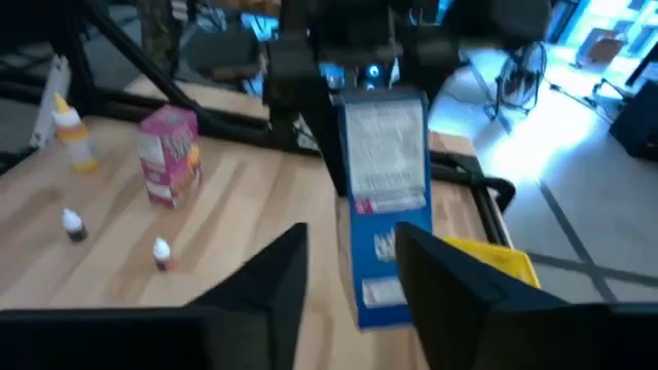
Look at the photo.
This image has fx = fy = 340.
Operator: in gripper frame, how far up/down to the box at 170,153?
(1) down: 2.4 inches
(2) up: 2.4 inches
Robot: (1) down: 2.4 inches
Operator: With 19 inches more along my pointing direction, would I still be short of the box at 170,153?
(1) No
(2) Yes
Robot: (1) No
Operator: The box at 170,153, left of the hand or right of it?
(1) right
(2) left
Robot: (2) left
